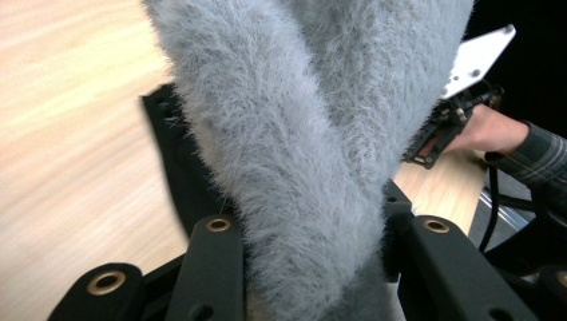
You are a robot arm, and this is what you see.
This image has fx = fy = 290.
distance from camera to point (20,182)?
Around 23.5 centimeters
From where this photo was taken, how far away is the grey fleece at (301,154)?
Around 7.2 centimeters
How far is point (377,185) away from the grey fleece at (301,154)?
Around 2.2 centimeters
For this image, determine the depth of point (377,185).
Around 7.6 centimeters
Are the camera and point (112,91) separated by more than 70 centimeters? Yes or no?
No
